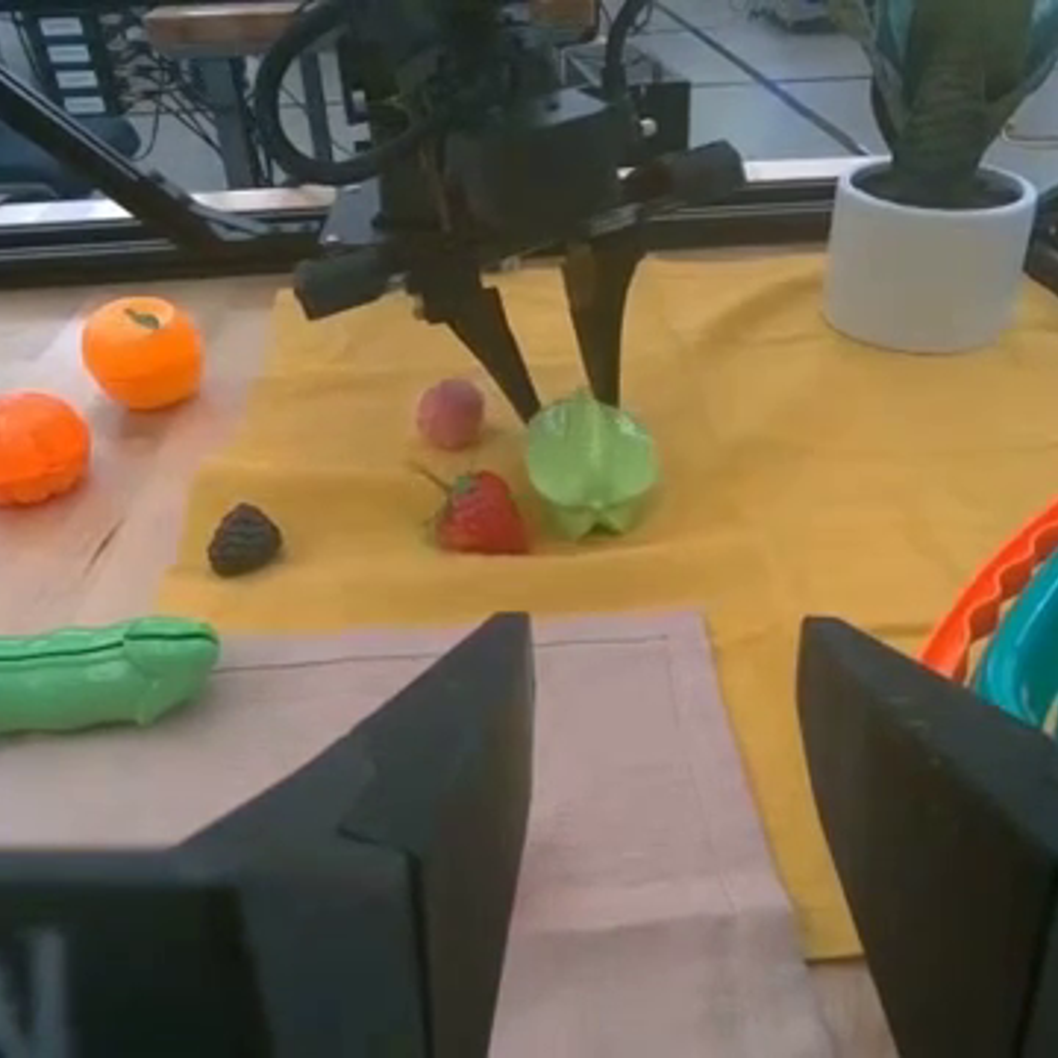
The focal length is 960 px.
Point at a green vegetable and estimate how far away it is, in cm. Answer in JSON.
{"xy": [77, 677], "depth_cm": 28.2}
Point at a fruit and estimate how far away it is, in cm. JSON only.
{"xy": [480, 518], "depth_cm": 35.3}
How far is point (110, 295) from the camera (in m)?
0.588
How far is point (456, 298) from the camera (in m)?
0.369
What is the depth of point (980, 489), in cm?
39.0
